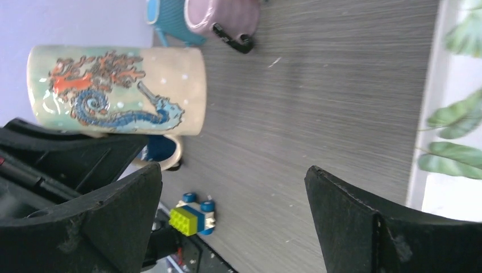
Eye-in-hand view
[request] How far ahead of the fingertips, along the gripper's axis, is the cream mug at 128,90, in cm? Roughly is fine.
[reply] 8
[request] How far ahead along the tool axis is the leaf-patterned tray at 447,156 from the TCP, in cm? Roughly is fine.
[reply] 5
[request] lateral delta fingertips to the leaf-patterned tray at 447,156
[cm] Roughly is fine. Count right as positive.
[reply] +20
[request] Which way is the cream mug at 128,90 from the gripper, left or right?
[reply] left
